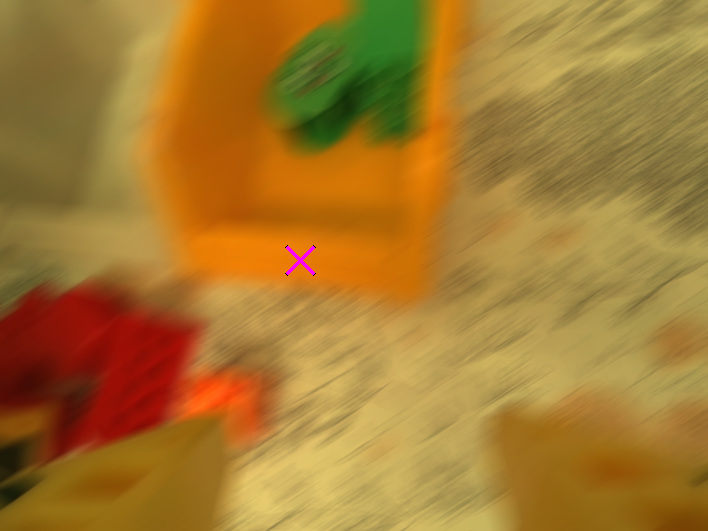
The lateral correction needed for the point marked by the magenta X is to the left.
